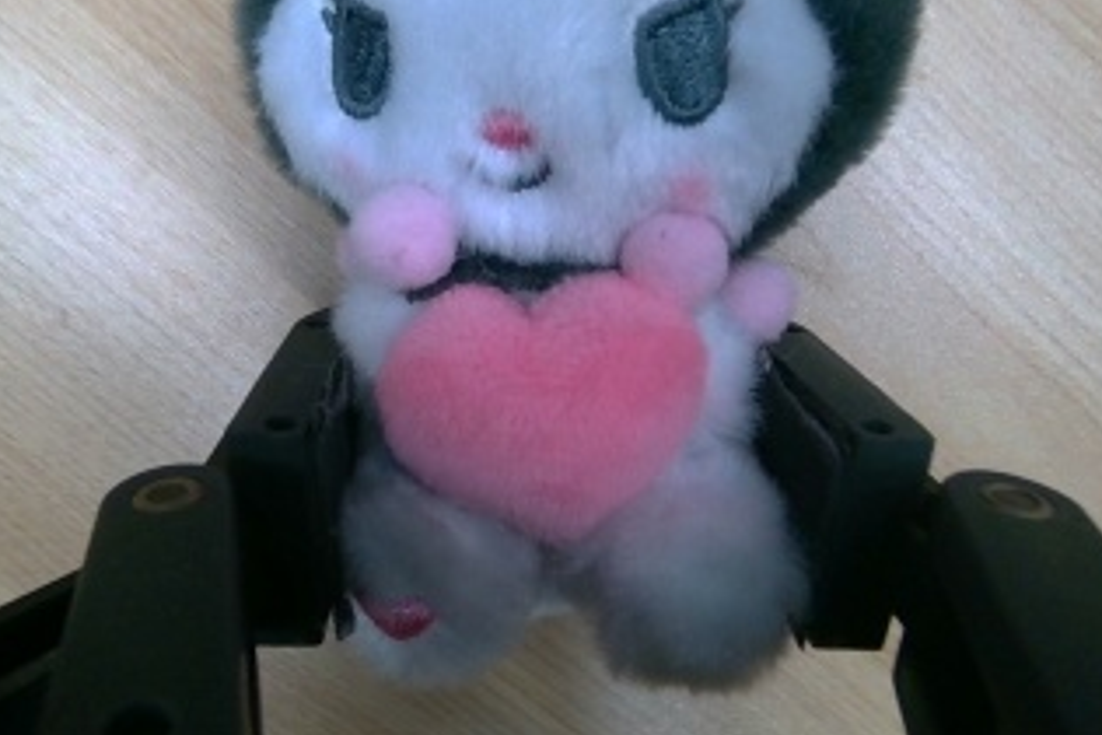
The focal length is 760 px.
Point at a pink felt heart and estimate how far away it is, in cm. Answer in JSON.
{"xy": [537, 320], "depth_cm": 6.1}
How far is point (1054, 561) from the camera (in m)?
0.059
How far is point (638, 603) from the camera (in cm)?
6.6
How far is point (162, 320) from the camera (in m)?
0.120
